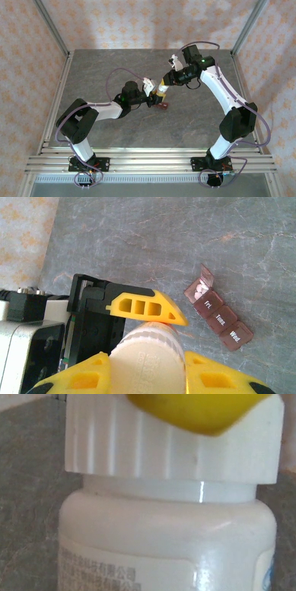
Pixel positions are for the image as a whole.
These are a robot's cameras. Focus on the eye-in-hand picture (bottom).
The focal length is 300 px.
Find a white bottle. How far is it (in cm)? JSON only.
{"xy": [165, 570], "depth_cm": 5.0}
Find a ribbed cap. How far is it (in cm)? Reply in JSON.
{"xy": [174, 433], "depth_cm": 5.0}
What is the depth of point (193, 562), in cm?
5.0
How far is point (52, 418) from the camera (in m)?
0.586
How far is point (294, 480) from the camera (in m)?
0.530
